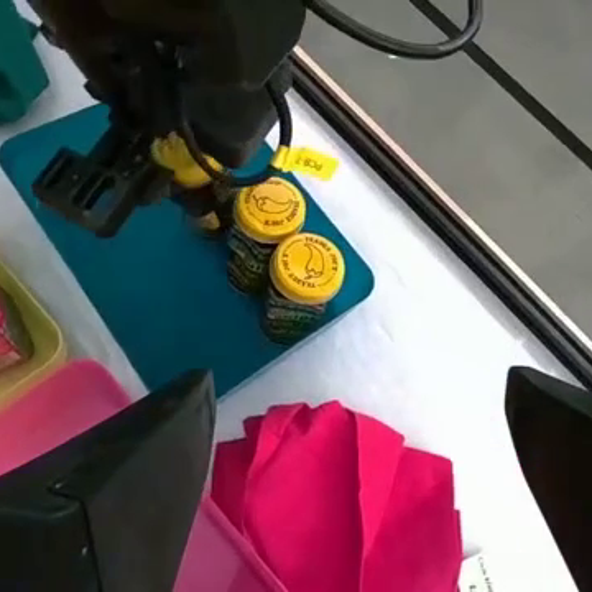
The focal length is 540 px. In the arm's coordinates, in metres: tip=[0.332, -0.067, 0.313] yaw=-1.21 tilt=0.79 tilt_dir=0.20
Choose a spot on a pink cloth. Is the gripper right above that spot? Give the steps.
Pink cloth: at (339, 469)
Going straight down, the gripper lands at: (260, 491)
Error right in the image ≈ 0.056 m
Error up in the image ≈ 0.016 m
Image right, in the arm's axes = (cos(yaw), sin(yaw)) = (cos(-1.21), sin(-1.21)) = (0.353, -0.936)
Image up, in the arm's axes = (-sin(yaw), cos(yaw)) = (0.936, 0.353)
Move = error right × image right + error up × image up = 0.056 × (0.353, -0.936) + 0.016 × (0.936, 0.353) = (0.035, -0.047) m
Target = tip + move = (0.332, -0.067) + (0.035, -0.047) = (0.367, -0.114) m
Length of the move = √(0.035² + (-0.047)²) = 0.059 m
Lined up (within 0.02 m)? 0.059 ≥ 0.02, so no
